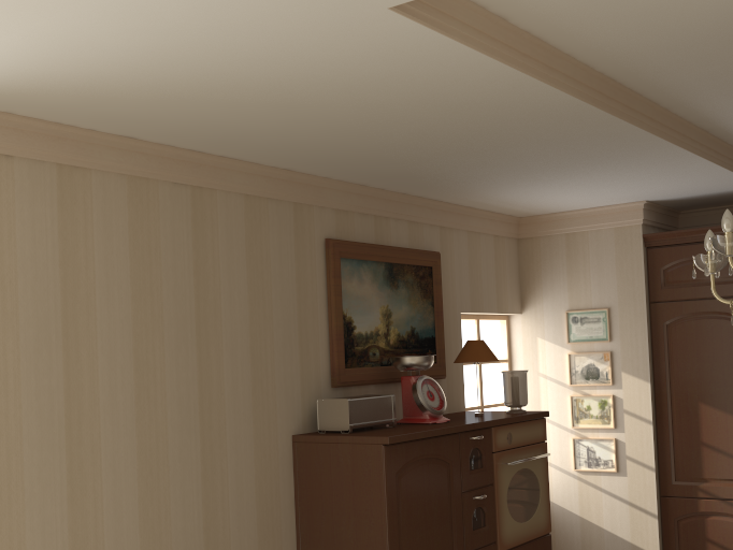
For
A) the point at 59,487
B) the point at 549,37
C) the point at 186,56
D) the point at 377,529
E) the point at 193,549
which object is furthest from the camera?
the point at 377,529

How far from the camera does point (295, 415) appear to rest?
412 centimetres

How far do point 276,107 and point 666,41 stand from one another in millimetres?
1237

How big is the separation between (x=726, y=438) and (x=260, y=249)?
2915 millimetres

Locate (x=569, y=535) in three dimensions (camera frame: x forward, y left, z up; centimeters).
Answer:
(574, -123, -158)

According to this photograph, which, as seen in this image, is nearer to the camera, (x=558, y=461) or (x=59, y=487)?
(x=59, y=487)

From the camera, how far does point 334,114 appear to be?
3.27 metres

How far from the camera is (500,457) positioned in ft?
15.0

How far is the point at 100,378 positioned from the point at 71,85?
1.04 meters

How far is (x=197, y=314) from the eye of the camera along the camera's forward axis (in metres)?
3.70

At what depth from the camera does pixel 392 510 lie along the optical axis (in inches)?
150

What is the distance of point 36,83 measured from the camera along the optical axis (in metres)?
2.75

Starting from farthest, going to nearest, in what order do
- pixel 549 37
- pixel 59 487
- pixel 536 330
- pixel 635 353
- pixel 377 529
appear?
pixel 536 330 → pixel 635 353 → pixel 377 529 → pixel 59 487 → pixel 549 37

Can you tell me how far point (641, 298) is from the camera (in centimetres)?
556

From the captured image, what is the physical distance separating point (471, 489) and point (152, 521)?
5.17 feet

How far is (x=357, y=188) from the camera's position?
15.1 feet

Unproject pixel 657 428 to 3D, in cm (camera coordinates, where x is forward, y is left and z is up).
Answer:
(550, -167, -88)

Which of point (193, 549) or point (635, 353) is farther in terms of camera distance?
point (635, 353)

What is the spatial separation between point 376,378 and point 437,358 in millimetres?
600

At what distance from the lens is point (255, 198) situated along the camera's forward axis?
4038 millimetres

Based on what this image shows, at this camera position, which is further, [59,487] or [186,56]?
[59,487]

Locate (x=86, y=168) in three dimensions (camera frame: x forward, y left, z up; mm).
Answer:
(3325, 979, 373)

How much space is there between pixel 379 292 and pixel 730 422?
84.5 inches
